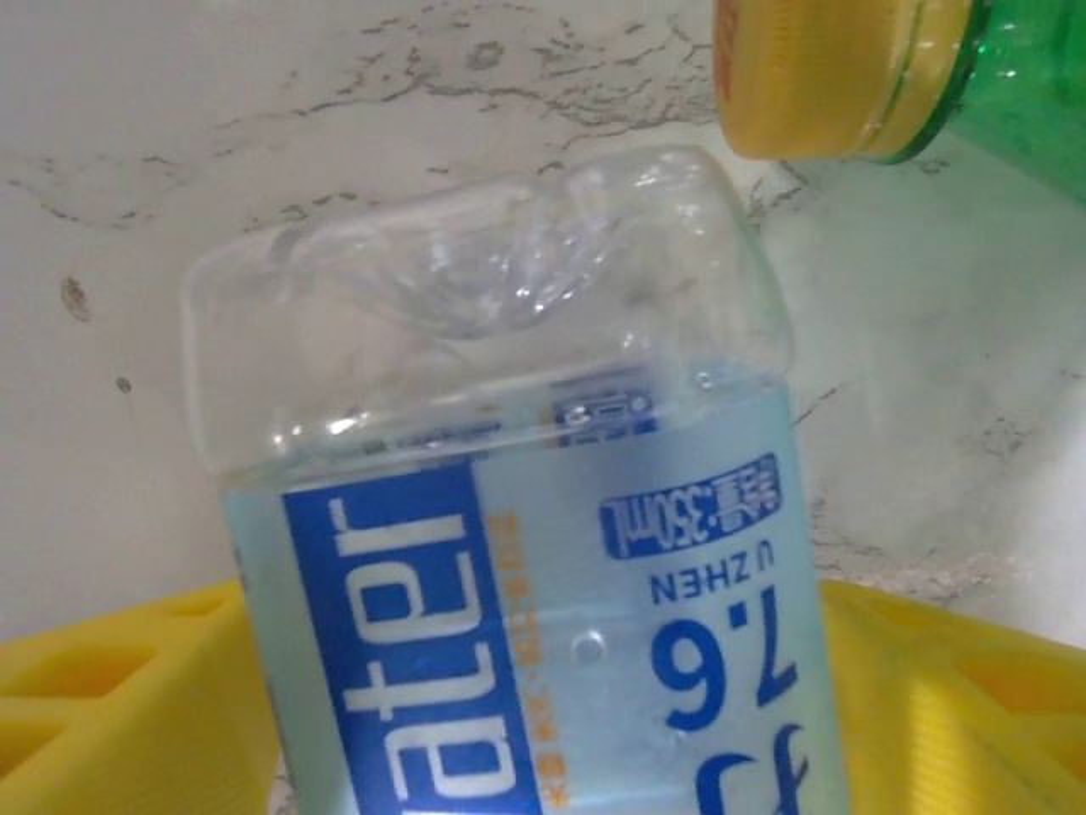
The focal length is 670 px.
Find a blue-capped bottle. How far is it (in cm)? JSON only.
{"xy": [499, 352], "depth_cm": 10.3}
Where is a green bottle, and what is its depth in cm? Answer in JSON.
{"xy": [820, 77], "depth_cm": 6.2}
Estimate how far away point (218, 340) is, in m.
0.109
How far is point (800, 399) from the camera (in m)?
0.106
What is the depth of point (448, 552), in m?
0.062
